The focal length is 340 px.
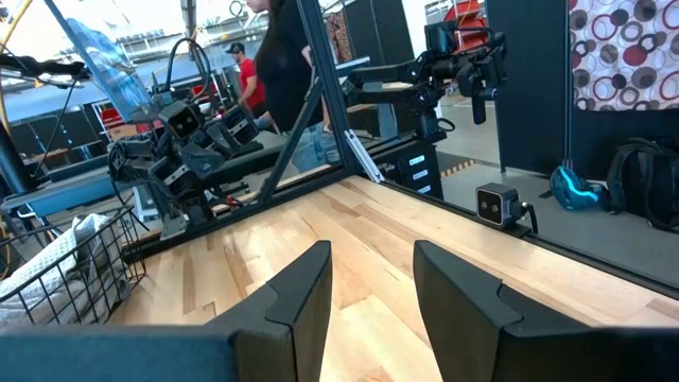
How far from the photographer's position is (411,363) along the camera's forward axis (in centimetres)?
29.6

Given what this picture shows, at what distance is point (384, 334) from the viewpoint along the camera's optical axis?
1.091 ft

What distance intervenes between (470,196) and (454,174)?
51.3cm

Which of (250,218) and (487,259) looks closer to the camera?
(487,259)

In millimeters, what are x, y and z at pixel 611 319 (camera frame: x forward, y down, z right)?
(284, 105, 225)

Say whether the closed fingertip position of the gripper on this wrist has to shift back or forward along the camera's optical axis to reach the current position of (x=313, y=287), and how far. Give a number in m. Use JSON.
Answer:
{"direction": "back", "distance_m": 0.037}

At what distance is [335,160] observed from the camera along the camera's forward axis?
88.3 cm

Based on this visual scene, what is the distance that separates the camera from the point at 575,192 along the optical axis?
6.143ft

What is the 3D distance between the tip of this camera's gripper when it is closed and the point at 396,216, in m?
0.455

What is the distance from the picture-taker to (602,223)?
177.9 centimetres

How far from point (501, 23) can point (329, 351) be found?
2564 millimetres

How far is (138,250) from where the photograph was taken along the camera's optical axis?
674 millimetres

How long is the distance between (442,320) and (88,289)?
0.542 meters

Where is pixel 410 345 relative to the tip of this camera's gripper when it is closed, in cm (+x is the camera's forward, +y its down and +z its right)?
(20.5, 12.0, 5.2)

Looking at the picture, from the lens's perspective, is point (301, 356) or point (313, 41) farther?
point (313, 41)

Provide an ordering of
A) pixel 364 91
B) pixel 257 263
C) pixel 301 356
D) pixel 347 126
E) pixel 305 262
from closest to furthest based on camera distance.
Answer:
pixel 301 356, pixel 305 262, pixel 257 263, pixel 347 126, pixel 364 91

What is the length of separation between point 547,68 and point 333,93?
6.362 feet

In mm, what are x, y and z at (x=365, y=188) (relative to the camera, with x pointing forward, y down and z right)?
(715, -12, 47)

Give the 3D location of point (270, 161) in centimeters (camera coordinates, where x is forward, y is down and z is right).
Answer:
(109.7, -10.4, -23.1)

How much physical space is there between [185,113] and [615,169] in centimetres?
202.9

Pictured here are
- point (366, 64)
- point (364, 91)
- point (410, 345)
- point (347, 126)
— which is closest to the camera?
point (410, 345)

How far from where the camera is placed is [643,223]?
1.695 m

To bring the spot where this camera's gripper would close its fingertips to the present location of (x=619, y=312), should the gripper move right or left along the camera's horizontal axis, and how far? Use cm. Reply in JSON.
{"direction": "right", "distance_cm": 22.6}

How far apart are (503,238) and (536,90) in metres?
2.211

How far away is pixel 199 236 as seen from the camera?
0.715 meters

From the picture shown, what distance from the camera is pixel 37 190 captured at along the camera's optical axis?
3.081 feet
